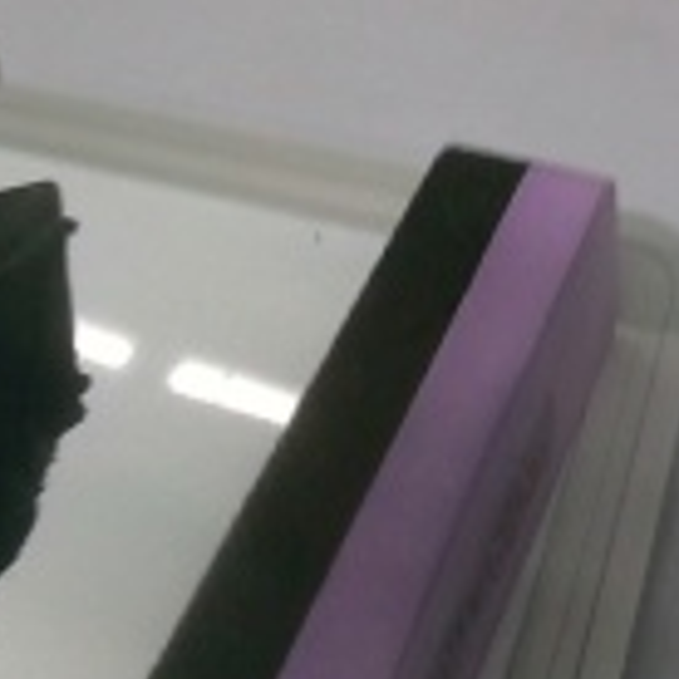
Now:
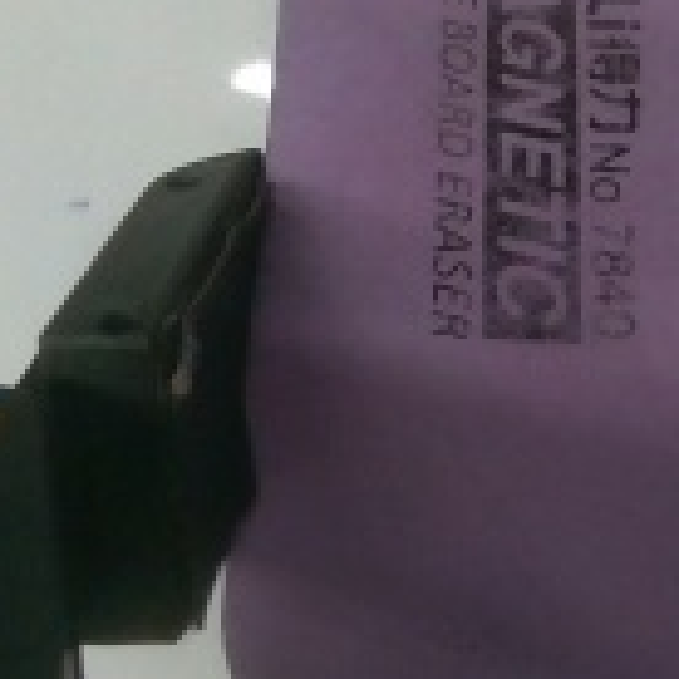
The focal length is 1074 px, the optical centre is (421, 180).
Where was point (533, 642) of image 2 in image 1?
out of view
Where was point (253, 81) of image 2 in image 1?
hidden
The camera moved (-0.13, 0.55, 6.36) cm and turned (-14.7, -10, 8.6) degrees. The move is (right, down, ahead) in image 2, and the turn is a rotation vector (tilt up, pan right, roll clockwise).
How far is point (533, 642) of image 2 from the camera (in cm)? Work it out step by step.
Same point in image 1: out of view, so can't triangulate
Depth by eye ≈ 7.9 cm
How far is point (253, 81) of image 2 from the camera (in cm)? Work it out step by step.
Same point in image 1: hidden, so can't triangulate
Depth by eye ≈ 16.1 cm
